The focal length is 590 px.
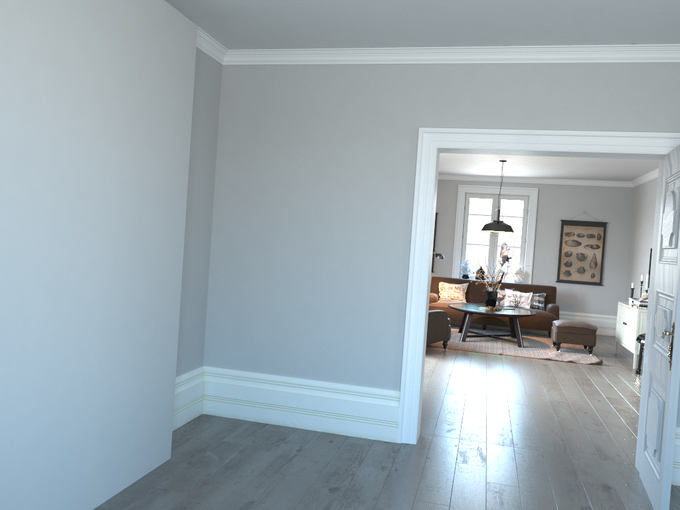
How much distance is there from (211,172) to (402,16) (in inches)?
71.3

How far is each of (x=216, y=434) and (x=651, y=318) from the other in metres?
2.98

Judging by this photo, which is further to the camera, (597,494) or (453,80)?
(453,80)

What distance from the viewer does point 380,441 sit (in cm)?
412

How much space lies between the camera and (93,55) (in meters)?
2.63

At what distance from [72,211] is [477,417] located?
11.8ft

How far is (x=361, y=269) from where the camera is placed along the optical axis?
13.8 ft

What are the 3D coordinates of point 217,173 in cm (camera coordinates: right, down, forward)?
(-93, -59, 448)

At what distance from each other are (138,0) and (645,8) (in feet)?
8.69

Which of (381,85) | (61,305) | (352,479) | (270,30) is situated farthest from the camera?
(381,85)

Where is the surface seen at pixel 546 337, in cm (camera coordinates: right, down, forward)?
(339, 141, 968)

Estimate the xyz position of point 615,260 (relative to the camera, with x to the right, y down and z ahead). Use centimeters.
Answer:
(491, 17, 1047)

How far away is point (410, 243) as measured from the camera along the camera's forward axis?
4.13 m

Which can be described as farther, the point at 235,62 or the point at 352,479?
the point at 235,62

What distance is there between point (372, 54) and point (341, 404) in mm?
2485

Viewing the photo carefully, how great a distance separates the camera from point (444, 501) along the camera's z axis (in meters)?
3.23

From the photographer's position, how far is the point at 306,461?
3.67 m

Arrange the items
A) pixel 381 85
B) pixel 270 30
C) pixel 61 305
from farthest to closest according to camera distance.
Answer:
pixel 381 85
pixel 270 30
pixel 61 305

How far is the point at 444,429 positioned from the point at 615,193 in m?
7.62

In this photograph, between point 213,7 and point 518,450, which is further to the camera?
point 518,450

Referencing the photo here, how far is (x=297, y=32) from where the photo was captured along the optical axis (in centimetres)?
389

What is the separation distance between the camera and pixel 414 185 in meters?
4.12

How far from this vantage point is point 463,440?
4.26 meters
